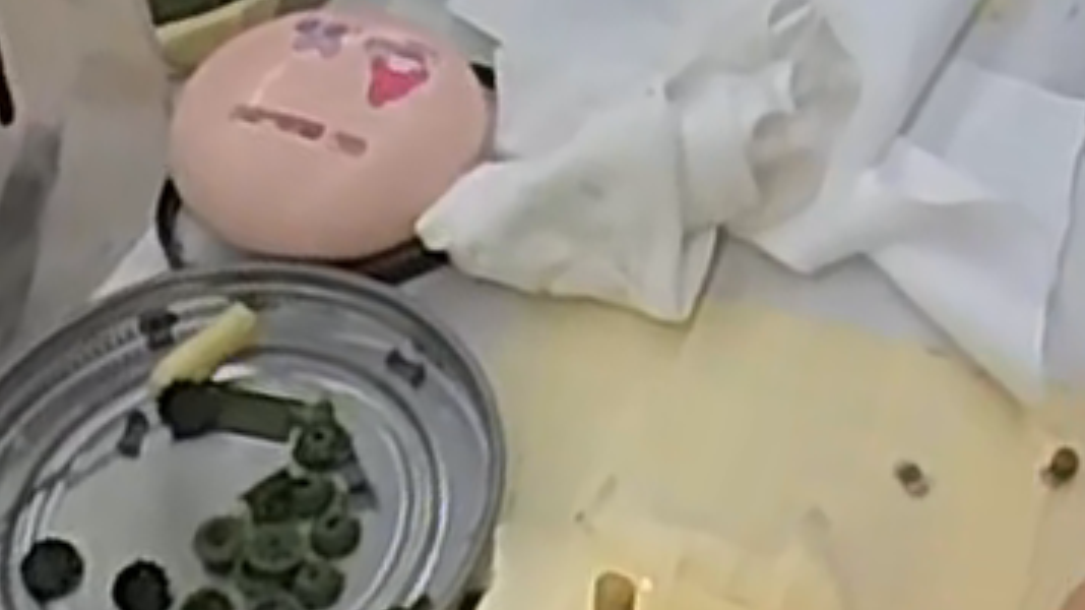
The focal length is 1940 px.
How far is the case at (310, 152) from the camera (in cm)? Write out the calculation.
Edge pixels: (168, 134), (490, 132)
Real size ≈ 5.2 cm
Size in pixels = √((490 − 168)² + (134 − 132)²) = 322 px
Depth = focal length × real size ÷ size in pixels = 1940 × 5.2 ÷ 322 = 31.3 cm
